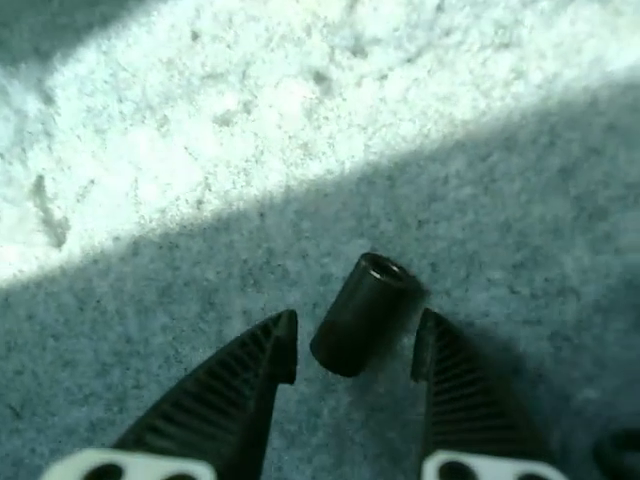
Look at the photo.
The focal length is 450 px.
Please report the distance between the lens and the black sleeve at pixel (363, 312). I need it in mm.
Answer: 125 mm from the camera.
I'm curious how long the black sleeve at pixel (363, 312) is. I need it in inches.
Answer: That's around 1.4 in.
